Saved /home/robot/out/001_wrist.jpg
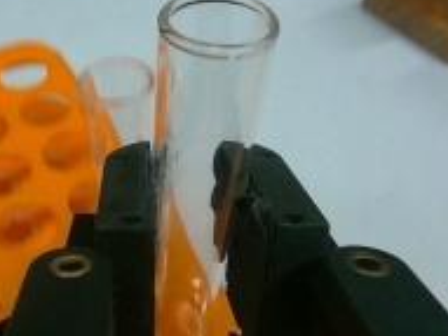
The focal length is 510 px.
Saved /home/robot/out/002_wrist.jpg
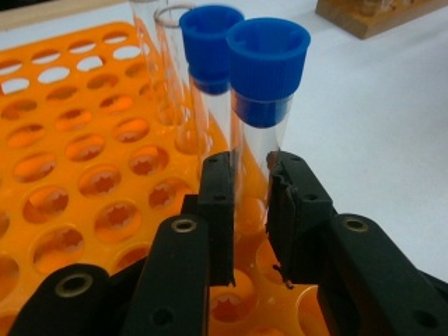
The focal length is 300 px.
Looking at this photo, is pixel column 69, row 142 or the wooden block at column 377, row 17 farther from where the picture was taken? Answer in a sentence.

Of pixel column 69, row 142 and the wooden block at column 377, row 17, the camera is farther from the wooden block at column 377, row 17.

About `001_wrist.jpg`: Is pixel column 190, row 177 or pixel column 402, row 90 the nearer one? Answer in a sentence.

Pixel column 190, row 177 and pixel column 402, row 90 differ in depth, and the closer of them is pixel column 190, row 177.

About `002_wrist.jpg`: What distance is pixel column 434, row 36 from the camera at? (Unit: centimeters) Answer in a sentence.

The camera is separated from pixel column 434, row 36 by 30.3 cm.

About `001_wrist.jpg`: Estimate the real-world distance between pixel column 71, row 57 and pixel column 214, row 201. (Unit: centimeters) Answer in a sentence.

Measured point to point, pixel column 71, row 57 and pixel column 214, row 201 are 21.2 cm apart.

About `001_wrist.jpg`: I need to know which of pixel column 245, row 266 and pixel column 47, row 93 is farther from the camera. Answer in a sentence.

Of pixel column 245, row 266 and pixel column 47, row 93, the one with the larger depth is pixel column 47, row 93.

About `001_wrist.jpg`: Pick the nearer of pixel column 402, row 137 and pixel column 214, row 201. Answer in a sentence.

Between pixel column 214, row 201 and pixel column 402, row 137, the nearer to the camera turns out to be pixel column 214, row 201.

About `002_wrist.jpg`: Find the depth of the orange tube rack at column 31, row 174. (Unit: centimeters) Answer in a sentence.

The orange tube rack at column 31, row 174 is at a depth of 13.3 cm.

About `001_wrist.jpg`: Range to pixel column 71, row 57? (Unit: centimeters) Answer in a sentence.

The depth at pixel column 71, row 57 is 26.7 cm.

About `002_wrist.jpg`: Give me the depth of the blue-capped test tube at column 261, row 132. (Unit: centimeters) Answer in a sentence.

From the look of it, the blue-capped test tube at column 261, row 132 is 6.7 cm from the camera.

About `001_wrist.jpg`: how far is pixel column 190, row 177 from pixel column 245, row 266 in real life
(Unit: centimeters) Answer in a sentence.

Taking depth into account, pixel column 245, row 266 and pixel column 190, row 177 are 1.9 cm apart.

